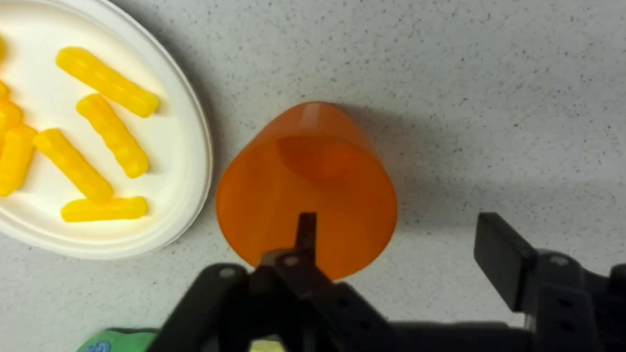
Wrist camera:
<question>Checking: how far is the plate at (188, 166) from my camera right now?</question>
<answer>The depth is 0.243 metres.</answer>
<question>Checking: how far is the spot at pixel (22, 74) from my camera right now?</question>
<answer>The depth is 0.230 metres.</answer>
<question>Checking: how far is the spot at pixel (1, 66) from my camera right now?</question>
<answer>The depth is 0.228 metres.</answer>
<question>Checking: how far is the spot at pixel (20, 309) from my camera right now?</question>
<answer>The depth is 0.329 metres.</answer>
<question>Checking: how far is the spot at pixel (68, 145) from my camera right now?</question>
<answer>The depth is 0.247 metres.</answer>
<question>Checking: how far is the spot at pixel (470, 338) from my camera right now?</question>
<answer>The depth is 0.091 metres.</answer>
